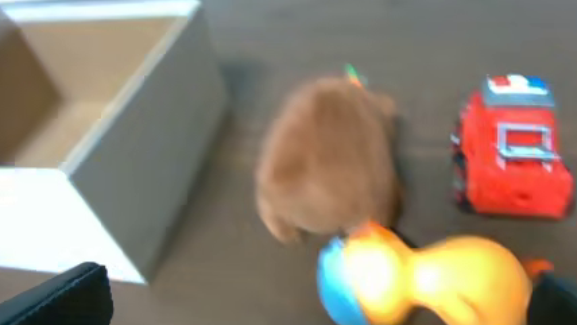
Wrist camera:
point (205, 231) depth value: 31 centimeters
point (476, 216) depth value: 28 centimeters
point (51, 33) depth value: 38 centimeters
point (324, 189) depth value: 24 centimeters
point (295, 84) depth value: 41 centimeters
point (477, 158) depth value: 25 centimeters
